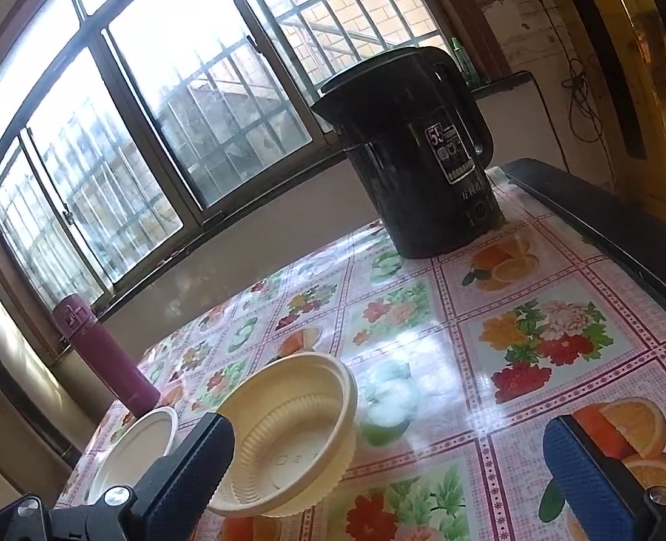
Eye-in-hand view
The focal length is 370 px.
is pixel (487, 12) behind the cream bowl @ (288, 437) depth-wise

yes

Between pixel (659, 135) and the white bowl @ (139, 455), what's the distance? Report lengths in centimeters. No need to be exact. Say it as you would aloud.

one hundred forty-six centimetres

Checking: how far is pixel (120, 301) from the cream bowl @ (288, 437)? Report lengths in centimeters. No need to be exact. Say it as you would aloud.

one hundred sixty-one centimetres

